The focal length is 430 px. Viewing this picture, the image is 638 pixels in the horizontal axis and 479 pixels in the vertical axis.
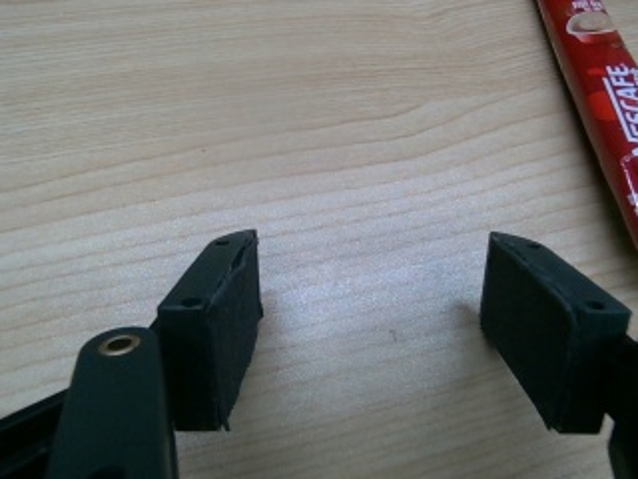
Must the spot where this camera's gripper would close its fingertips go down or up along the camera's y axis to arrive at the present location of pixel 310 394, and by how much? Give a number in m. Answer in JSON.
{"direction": "down", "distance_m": 0.029}

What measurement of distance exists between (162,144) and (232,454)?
3.76 inches

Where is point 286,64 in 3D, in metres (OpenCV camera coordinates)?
(-0.012, -0.064, 0.159)

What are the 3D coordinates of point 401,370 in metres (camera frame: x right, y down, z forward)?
(0.020, 0.032, 0.104)

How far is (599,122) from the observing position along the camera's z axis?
0.124 metres

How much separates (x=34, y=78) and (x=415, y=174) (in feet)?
0.458

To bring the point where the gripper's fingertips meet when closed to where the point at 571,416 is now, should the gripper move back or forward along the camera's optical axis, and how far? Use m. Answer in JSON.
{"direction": "back", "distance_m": 0.043}

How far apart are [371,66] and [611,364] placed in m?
0.126

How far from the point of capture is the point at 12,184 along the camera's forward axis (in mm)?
134

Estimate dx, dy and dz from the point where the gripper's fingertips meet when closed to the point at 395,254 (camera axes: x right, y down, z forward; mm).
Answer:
(8, -3, 6)

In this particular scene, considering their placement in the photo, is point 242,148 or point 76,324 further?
point 242,148

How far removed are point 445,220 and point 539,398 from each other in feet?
0.196

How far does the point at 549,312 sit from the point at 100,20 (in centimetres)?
19.0

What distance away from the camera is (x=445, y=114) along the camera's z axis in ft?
0.477

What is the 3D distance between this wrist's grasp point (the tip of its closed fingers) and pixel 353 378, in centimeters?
2.8

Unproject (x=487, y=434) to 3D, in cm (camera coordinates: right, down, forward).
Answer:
(3.8, 4.4, 9.6)

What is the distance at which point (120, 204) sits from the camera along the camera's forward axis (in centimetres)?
13.0

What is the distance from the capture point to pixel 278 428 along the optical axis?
0.098 metres

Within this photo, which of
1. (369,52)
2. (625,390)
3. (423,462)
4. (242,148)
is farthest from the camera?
(369,52)

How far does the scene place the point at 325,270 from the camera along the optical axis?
0.118 meters

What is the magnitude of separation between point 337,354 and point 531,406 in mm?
47

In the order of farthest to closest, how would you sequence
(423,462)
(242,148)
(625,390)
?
(242,148) → (423,462) → (625,390)

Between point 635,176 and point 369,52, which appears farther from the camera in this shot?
point 369,52

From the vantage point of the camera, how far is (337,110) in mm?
147

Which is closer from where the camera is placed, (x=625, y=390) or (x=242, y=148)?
(x=625, y=390)

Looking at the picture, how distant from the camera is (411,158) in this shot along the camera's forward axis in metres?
0.136

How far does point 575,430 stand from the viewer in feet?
0.234
